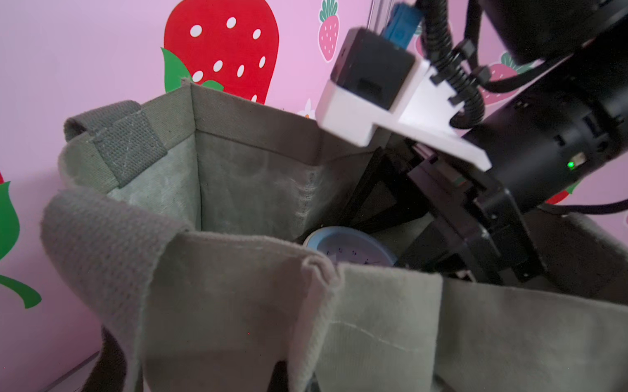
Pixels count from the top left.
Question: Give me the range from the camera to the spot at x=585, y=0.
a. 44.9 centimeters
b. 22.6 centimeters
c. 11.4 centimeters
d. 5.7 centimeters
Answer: c

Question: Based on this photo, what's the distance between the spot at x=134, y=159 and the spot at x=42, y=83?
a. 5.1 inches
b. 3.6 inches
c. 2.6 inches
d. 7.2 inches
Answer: a

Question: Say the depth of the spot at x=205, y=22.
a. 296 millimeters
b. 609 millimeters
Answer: a

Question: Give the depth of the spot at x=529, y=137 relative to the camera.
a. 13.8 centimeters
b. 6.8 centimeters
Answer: a

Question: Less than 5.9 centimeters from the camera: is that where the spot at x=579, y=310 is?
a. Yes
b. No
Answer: b

